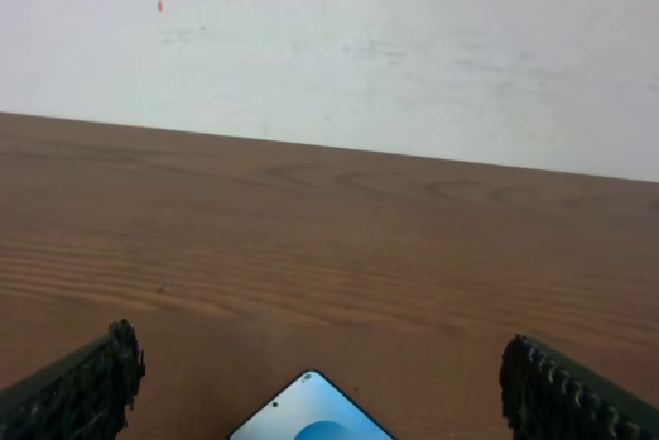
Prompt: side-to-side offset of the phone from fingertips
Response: With respect to the gripper tips, the lateral displacement of the phone is 5 millimetres left.

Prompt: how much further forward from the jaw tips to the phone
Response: Along the gripper's pointing direction, the phone lies ahead of the fingertips by 97 millimetres.

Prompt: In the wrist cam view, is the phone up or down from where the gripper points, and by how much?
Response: The vertical component of the phone's offset from the gripper axis, in the wrist image, is 144 millimetres down.

